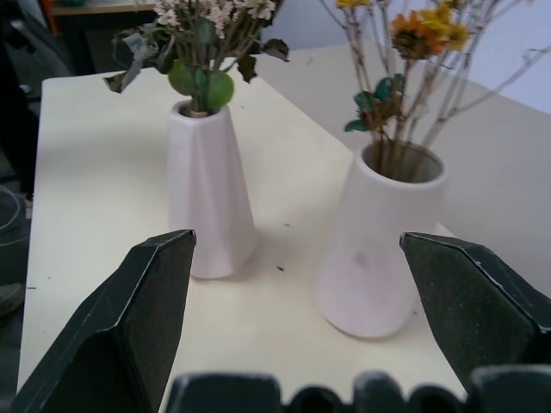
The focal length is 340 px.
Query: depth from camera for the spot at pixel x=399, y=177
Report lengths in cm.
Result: Looks like 22.1 centimeters.
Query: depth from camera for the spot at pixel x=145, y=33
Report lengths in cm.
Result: Looks like 20.5 centimeters.
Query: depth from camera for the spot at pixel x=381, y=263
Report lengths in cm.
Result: Looks like 21.1 centimeters.
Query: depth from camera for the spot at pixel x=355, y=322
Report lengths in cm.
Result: Looks like 24.2 centimeters.
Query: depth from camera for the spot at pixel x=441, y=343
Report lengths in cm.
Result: Looks like 8.4 centimeters.
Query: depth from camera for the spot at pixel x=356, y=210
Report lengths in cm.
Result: Looks like 20.0 centimeters.
